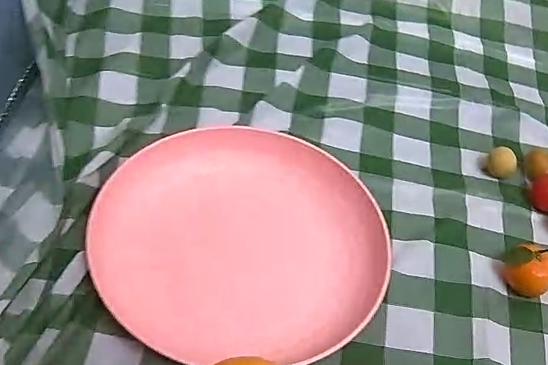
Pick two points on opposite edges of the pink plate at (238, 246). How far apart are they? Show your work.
Physical span ≈ 19.9 cm
Edges: (85, 247), (391, 245)
Span in pixels = √((391 - 85)² + (247 - 245)²) = 306 px
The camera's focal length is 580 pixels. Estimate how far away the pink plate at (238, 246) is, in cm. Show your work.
Distance from the camera = focal length · physical span / span in pixels = 580 · 19.9 / 306 = 37.7 cm
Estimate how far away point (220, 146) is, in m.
0.43
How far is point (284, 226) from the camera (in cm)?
40.6
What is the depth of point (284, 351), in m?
0.35
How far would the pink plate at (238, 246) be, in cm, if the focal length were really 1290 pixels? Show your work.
Distance from the camera = focal length · physical span / span in pixels = 1290 · 19.9 / 306 = 83.9 cm
